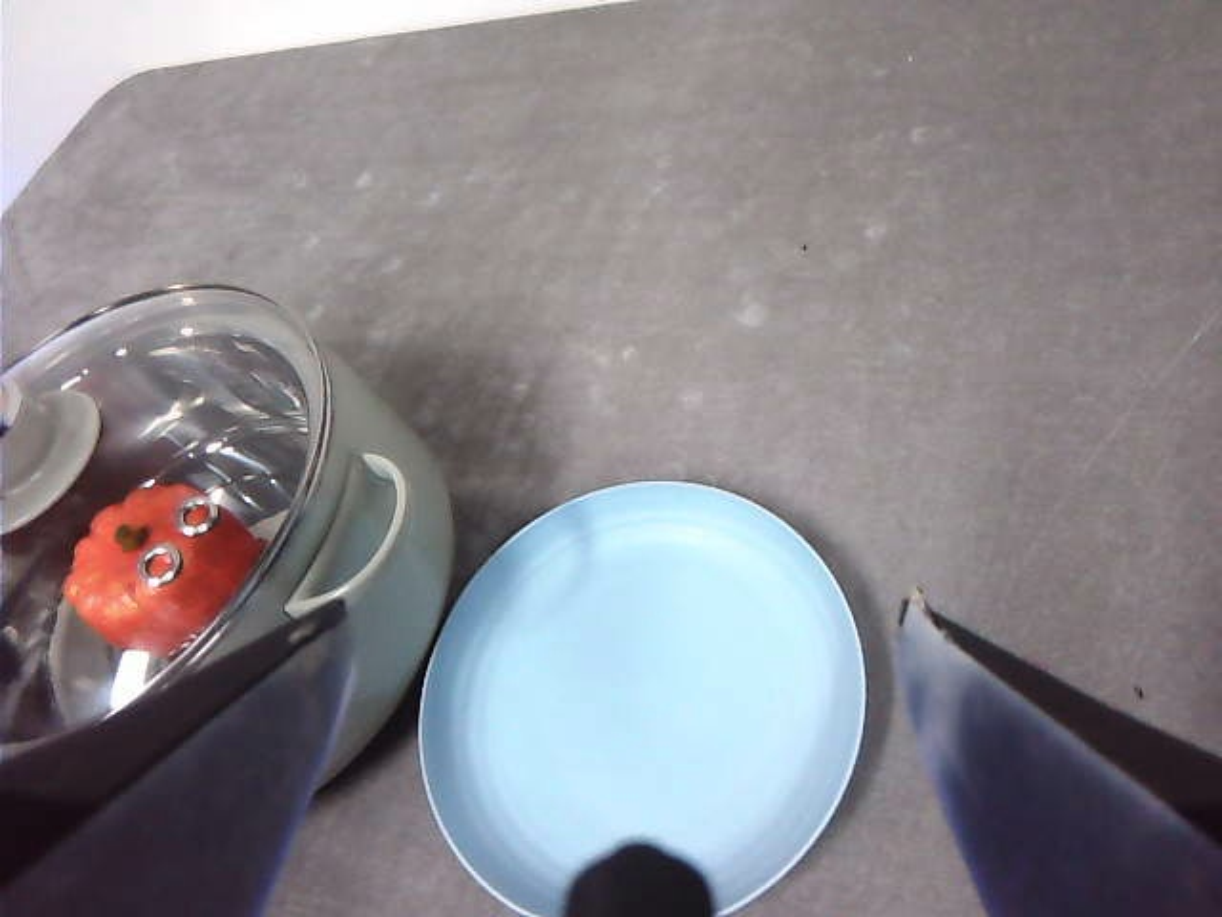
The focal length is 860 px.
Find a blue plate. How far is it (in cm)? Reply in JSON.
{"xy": [646, 677], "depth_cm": 40.0}
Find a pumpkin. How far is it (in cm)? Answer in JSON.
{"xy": [163, 558], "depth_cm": 38.4}
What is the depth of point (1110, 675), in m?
0.344
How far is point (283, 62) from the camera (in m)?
0.845
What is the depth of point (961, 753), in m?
0.111
